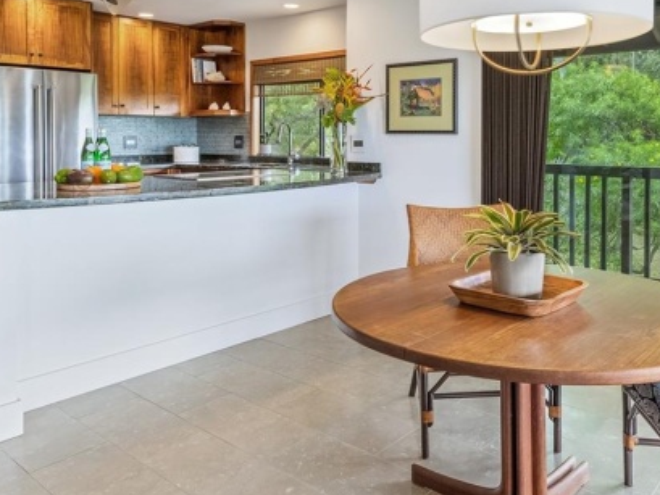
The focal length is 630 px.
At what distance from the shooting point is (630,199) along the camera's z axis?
3531mm

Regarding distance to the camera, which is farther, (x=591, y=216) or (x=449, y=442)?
(x=591, y=216)

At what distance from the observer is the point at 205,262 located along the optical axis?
371cm

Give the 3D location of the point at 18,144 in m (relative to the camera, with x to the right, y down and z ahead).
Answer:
(-2.47, -0.83, 5.19)

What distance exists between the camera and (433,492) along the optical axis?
220cm

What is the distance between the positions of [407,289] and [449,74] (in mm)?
2553

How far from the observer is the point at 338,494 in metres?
2.20

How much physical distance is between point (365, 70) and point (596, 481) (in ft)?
11.0

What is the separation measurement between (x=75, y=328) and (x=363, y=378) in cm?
145

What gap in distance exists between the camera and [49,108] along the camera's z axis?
17.5 feet

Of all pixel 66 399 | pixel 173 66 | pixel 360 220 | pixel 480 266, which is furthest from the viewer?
pixel 173 66

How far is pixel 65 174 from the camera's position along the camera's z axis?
3.16m

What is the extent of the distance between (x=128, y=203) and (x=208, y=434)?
49.5 inches

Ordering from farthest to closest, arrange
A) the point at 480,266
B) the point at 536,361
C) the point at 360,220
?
1. the point at 360,220
2. the point at 480,266
3. the point at 536,361

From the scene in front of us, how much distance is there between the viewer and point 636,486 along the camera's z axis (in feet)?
7.15

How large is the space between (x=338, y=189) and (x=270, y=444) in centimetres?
237

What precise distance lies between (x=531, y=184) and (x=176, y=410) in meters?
2.38

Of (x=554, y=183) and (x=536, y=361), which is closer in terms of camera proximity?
(x=536, y=361)

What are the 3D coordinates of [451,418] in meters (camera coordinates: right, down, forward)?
(0.54, 0.76, 2.80)

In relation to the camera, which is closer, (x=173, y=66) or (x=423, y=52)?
(x=423, y=52)

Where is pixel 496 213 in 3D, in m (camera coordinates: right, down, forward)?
(0.51, -0.10, 1.91)

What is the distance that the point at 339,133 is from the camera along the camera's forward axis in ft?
16.0

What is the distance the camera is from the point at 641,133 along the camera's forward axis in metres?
3.43
